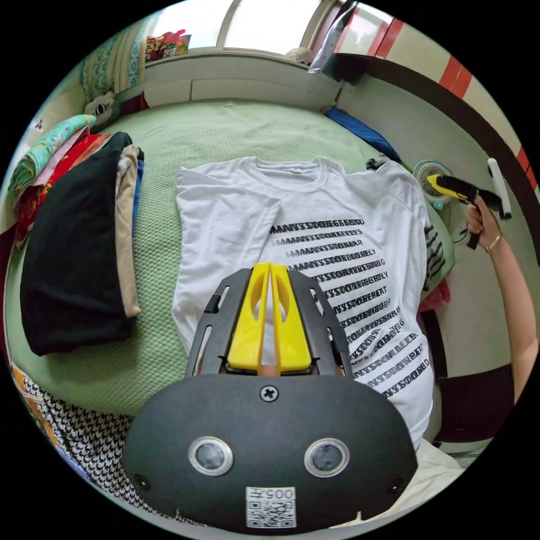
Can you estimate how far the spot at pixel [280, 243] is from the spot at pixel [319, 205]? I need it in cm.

12.1

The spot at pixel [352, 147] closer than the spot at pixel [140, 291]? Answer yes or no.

no

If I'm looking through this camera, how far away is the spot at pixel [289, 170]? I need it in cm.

29.3

